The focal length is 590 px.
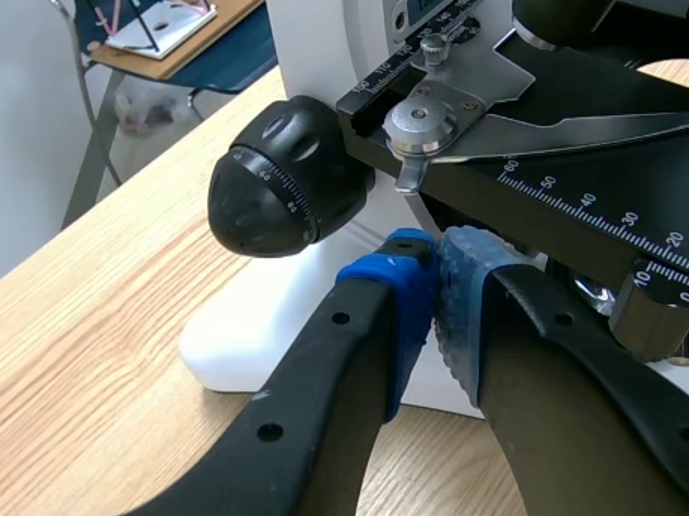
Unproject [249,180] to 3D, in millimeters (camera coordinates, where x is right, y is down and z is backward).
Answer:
(-33, -27, -212)

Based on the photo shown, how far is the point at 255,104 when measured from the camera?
1.563ft

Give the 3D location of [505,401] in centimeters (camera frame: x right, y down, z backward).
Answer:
(2.8, 2.5, -10.2)

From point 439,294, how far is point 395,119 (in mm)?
46

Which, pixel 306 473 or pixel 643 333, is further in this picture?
pixel 643 333

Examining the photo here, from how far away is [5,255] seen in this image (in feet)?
4.006

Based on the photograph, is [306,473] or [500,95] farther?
[500,95]

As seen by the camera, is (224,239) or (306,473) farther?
(224,239)

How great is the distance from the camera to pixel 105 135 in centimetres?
156.2

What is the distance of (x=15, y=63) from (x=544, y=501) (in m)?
1.463

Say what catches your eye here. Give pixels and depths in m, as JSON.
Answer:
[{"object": "black knob", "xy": [278, 179], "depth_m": 0.211}]

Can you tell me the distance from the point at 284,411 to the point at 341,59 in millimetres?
153

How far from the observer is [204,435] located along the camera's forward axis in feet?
1.020

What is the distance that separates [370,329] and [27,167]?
4.597ft

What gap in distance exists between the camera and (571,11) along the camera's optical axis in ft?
0.412

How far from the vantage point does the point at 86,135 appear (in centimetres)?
147.5

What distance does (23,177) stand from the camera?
1.285 m

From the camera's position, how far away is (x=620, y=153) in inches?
5.27
